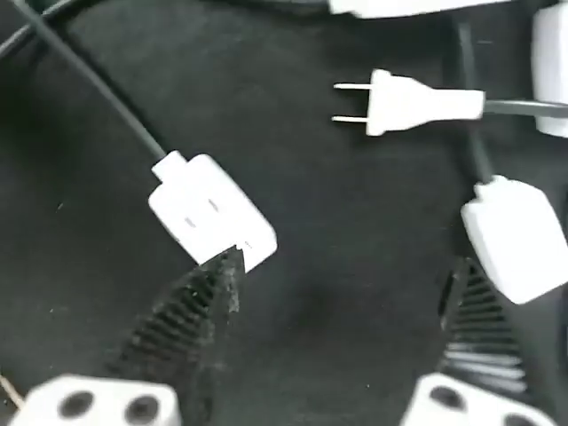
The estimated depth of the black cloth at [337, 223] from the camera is 7.4 inches.
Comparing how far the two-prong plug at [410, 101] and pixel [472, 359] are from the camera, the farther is the two-prong plug at [410, 101].
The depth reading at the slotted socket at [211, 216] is 6.7 inches.
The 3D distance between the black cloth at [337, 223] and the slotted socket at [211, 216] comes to 2.3 inches.
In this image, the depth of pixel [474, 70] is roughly 6.7 inches.
